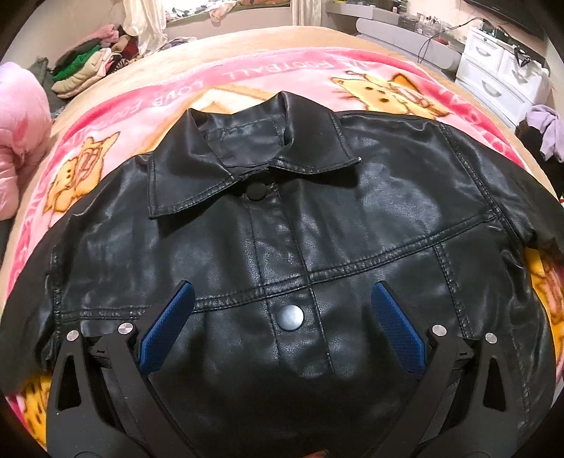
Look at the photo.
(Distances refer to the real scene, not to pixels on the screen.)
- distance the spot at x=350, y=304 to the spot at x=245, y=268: 7.1 centimeters
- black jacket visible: yes
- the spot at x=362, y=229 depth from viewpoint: 15.2 centimeters
